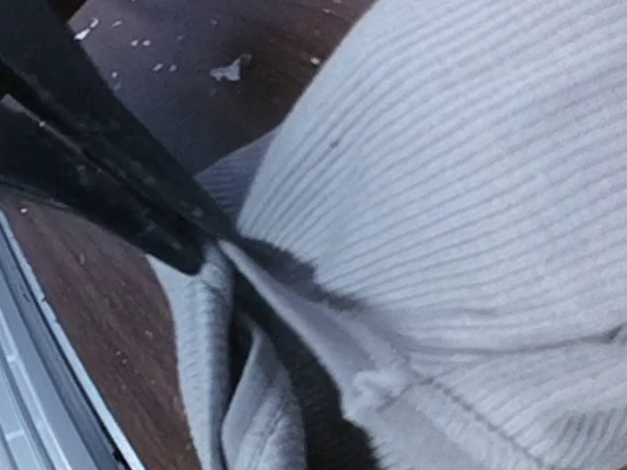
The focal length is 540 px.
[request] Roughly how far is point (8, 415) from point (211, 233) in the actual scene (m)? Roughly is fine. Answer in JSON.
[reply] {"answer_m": 0.17}
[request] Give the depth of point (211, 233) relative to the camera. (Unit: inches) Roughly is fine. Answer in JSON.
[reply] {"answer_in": 4}
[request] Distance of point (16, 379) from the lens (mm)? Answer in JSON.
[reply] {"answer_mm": 193}
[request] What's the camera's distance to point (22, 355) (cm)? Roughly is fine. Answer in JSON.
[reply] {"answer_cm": 20}
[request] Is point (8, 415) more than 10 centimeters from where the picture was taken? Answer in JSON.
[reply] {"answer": true}
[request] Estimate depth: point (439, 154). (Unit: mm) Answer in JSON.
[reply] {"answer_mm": 75}
